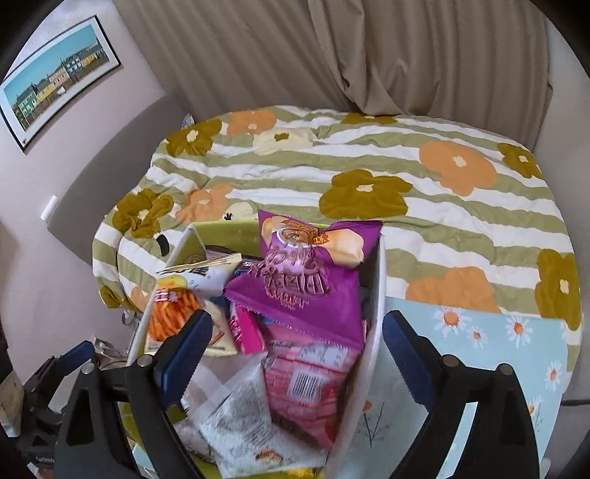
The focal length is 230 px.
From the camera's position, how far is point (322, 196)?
67.4cm

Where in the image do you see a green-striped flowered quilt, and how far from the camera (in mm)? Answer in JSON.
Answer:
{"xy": [369, 177], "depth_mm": 646}

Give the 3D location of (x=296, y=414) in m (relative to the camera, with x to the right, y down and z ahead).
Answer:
(0.000, 0.138, 0.156)

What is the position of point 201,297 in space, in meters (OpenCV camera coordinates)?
(-0.093, 0.045, 0.207)

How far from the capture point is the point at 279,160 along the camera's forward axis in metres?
0.787

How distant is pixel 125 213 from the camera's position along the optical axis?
72.1cm

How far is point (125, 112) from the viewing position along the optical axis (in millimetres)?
817

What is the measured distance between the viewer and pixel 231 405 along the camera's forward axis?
5.84 inches

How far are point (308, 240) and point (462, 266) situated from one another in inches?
19.01

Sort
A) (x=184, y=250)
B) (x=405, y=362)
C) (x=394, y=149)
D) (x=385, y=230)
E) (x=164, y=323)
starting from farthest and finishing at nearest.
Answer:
(x=394, y=149) > (x=385, y=230) > (x=184, y=250) > (x=164, y=323) > (x=405, y=362)

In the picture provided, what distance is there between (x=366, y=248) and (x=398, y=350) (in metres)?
0.105

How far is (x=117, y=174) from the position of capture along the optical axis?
0.830 meters

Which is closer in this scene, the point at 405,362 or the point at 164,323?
the point at 405,362

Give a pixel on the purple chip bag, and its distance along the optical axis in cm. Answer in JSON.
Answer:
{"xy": [306, 273], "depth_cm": 16.8}

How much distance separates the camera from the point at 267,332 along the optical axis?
0.657 feet

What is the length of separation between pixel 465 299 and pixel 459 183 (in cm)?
37.7

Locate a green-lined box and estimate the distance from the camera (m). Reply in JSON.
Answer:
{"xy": [229, 230], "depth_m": 0.281}

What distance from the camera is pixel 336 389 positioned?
6.62 inches

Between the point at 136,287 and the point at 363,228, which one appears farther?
the point at 136,287

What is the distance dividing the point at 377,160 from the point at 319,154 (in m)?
0.210
